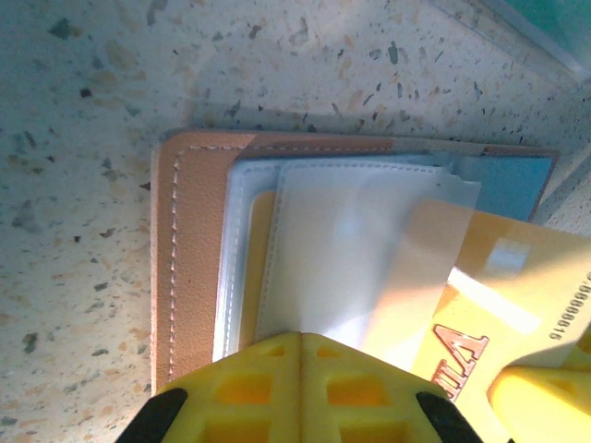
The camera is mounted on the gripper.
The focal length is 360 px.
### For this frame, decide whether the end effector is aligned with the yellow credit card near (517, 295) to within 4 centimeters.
no

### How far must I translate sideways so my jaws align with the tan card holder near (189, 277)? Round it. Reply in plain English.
For the fingers to line up with the tan card holder near (189, 277), the hand should shift 2 centimeters to the left.

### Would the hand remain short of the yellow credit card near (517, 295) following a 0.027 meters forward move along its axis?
no

